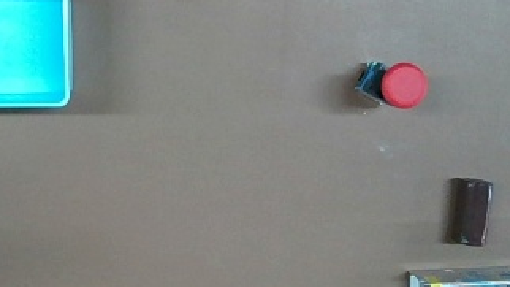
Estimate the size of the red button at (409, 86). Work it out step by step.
Actual size ≈ 3.9 cm
Edges: (380, 86), (426, 86)
Size in the image = 426 - 380 = 46 px
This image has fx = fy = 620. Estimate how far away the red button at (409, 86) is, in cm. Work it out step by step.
Distance from the camera = focal length * actual size / size in the image = 620 * 3.9 / 46 = 52.6 cm
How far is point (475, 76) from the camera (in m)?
0.596
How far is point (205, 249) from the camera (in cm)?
59.7
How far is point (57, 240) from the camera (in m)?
0.593
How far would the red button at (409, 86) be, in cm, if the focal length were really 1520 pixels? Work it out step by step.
Distance from the camera = focal length * actual size / size in the image = 1520 * 3.9 / 46 = 128.9 cm
